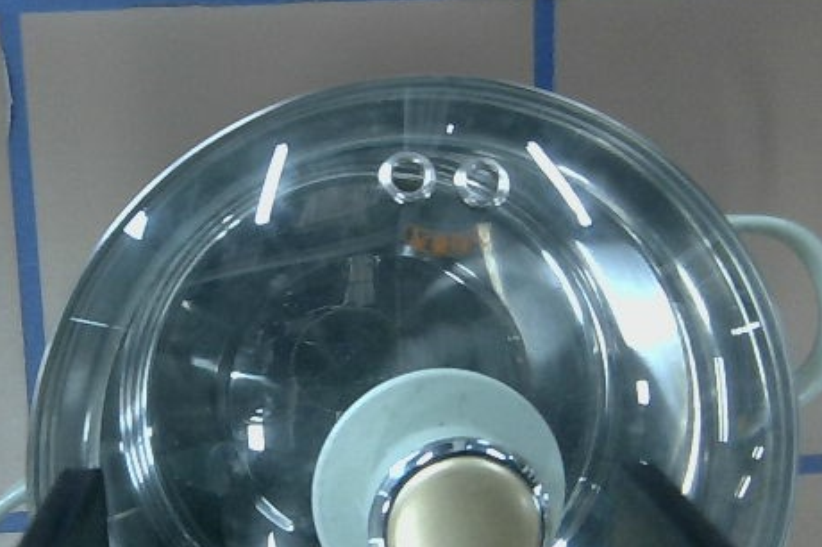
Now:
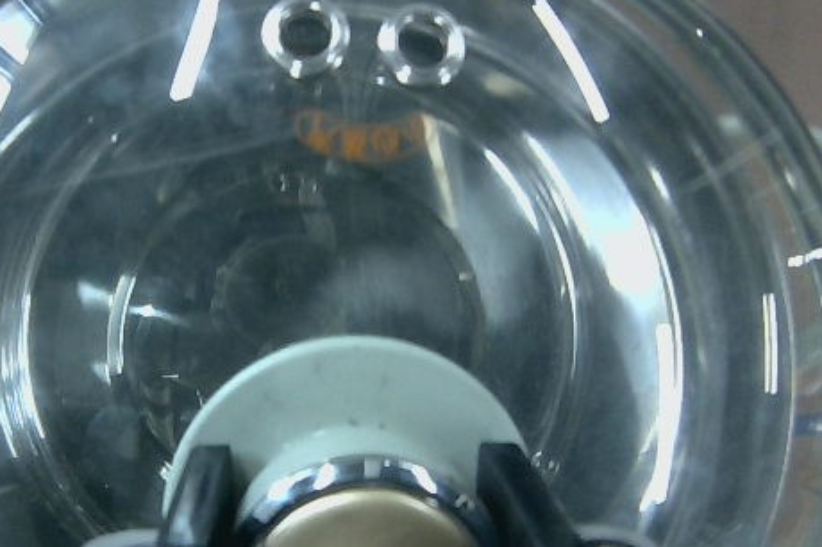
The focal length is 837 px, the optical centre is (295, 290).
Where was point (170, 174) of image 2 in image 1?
[291, 260]
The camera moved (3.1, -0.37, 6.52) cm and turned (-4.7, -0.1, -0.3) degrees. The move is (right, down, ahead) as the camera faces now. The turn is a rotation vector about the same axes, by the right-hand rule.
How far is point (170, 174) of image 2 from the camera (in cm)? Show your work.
Match in image 1: (291, 260)
Lens distortion: small
Corrected for the turn = (291, 260) rotated by (4.7, 0.1, 0.3) degrees = (293, 191)
Disparity in x = 293 - 170 = 123 px
Pixels from centre = 293 - 295 = -2 px
Depth = (focal length * move right - pixels from centre * move ahead) / disparity = (837 * 3.1 - (-2) * 6.52) / 123 = (2594.7 - (-13.04)) / 123 = 2607.74 / 123 = 21.2 cm
